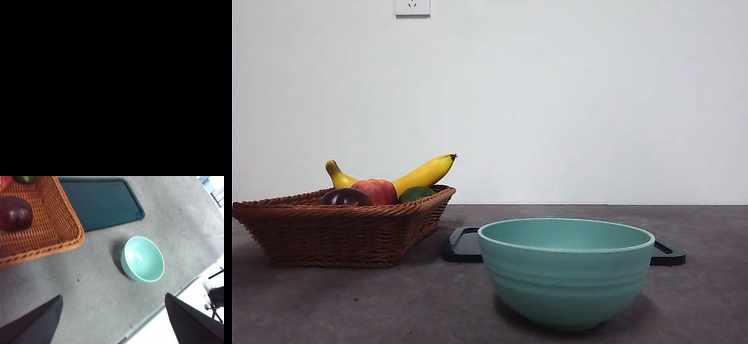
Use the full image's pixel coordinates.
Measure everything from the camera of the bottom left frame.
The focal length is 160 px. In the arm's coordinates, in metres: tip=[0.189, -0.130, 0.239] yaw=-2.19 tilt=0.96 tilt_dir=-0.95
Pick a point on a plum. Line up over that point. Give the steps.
Plum: pixel (14, 212)
Where the gripper would land: (65, 331)
Gap right in the picture ≈ -0.125 m
Gap up in the picture ≈ 0.166 m
Picture right, in the arm's axes = (cos(yaw), sin(yaw)) = (cos(-2.19), sin(-2.19)) = (-0.580, -0.814)
Picture up, in the arm's axes = (-sin(yaw), cos(yaw)) = (0.814, -0.580)
Move = gap right × picture right + gap up × picture up = -0.125 × (-0.580, -0.814) + 0.166 × (0.814, -0.580) = (0.208, 0.005) m
New position = tip + move = (0.189, -0.130) + (0.208, 0.005) = (0.397, -0.125) m
Distance to move = √(0.208² + 0.005²) = 0.208 m
Lined up already (within 0.02 m)? 0.208 ≥ 0.02, so no
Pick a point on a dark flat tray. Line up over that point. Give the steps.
Dark flat tray: pixel (101, 202)
Where the gripper would land: (65, 331)
Gap right in the picture ≈ 0.046 m
Gap up in the picture ≈ 0.344 m
Picture right, in the arm's axes = (cos(yaw), sin(yaw)) = (cos(-2.19), sin(-2.19)) = (-0.580, -0.814)
Picture up, in the arm's axes = (-sin(yaw), cos(yaw)) = (0.814, -0.580)
Move = gap right × picture right + gap up × picture up = 0.046 × (-0.580, -0.814) + 0.344 × (0.814, -0.580) = (0.253, -0.237) m
New position = tip + move = (0.189, -0.130) + (0.253, -0.237) = (0.442, -0.367) m
Distance to move = √(0.253² + (-0.237)²) = 0.347 m
Lined up already (within 0.02 m)? 0.347 ≥ 0.02, so no
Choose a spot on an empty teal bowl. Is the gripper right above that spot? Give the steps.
Empty teal bowl: pixel (142, 259)
Where the gripper would land: (65, 331)
Gap right in the picture ≈ 0.183 m
Gap up in the picture ≈ 0.193 m
Picture right, in the arm's axes = (cos(yaw), sin(yaw)) = (cos(-2.19), sin(-2.19)) = (-0.580, -0.814)
Picture up, in the arm's axes = (-sin(yaw), cos(yaw)) = (0.814, -0.580)
Move = gap right × picture right + gap up × picture up = 0.183 × (-0.580, -0.814) + 0.193 × (0.814, -0.580) = (0.051, -0.261) m
New position = tip + move = (0.189, -0.130) + (0.051, -0.261) = (0.240, -0.391) m
Distance to move = √(0.051² + (-0.261)²) = 0.266 m
Lined up (within 0.02 m)? 0.266 ≥ 0.02, so no
